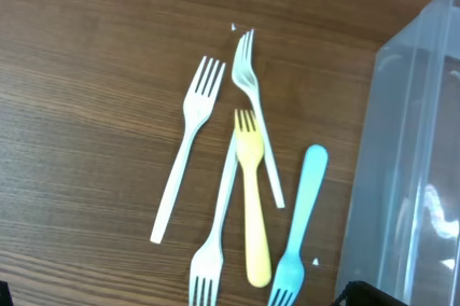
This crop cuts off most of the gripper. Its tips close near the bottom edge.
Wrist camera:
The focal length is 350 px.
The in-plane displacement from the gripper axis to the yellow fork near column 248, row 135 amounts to 6.2 centimeters right and 3.6 centimeters down.
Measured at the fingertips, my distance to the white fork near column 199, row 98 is 24.8 centimeters.
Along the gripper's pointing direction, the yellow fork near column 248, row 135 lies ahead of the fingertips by 23.0 centimeters.
